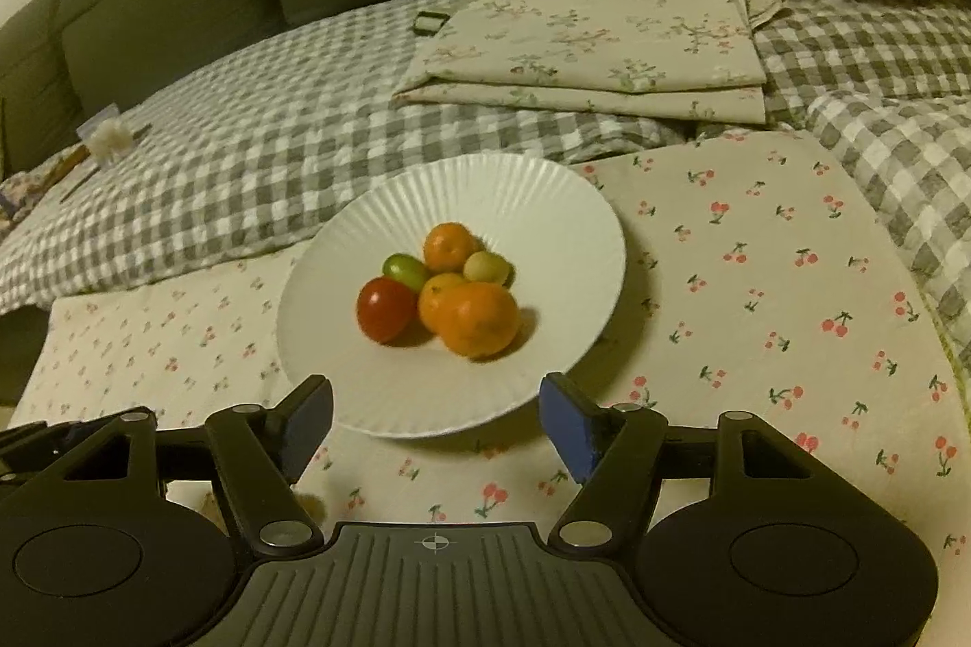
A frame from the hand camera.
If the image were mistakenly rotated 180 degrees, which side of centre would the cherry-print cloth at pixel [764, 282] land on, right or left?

Left.

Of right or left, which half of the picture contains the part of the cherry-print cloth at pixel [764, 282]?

Right.

